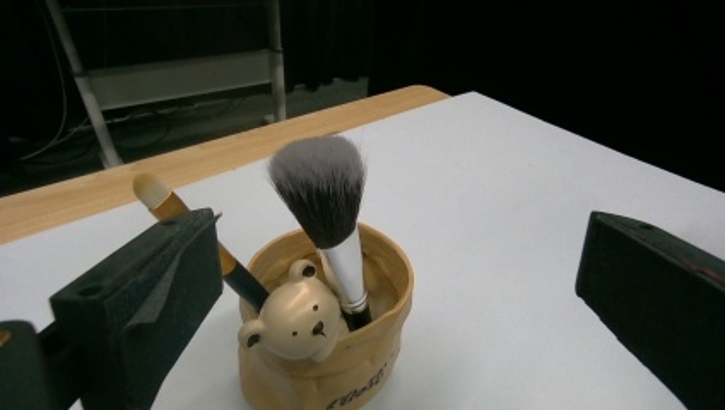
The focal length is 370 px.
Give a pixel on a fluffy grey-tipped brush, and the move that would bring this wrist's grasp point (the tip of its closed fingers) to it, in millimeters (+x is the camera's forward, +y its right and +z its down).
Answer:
[320,187], offset (-26, -20, -12)

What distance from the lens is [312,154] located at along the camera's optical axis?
8.8 cm

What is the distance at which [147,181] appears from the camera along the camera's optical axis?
0.248 ft

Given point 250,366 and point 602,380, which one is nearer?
point 250,366

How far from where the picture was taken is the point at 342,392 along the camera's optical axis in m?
0.162

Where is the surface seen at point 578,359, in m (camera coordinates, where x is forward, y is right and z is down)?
(0.228, 0.133, 0.095)

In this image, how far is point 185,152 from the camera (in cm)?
40.7

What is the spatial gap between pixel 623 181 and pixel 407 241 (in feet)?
0.883

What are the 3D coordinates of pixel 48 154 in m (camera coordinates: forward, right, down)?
(1.550, -1.324, -0.216)

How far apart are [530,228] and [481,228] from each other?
0.046m

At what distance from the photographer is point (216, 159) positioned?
15.82 inches

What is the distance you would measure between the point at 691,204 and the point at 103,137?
5.422 feet

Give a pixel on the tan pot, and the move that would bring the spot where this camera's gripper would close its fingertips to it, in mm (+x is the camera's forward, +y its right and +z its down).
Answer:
(342, 351), offset (30, -17, 49)

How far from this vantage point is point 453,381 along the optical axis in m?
0.211

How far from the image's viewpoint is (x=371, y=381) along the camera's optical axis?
17.4 cm

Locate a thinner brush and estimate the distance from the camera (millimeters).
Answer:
(158, 195), 77 millimeters

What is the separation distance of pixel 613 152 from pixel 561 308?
290 millimetres

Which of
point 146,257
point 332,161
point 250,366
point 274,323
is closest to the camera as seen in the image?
point 146,257

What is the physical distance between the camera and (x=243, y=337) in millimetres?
121

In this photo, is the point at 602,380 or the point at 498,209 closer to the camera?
the point at 602,380
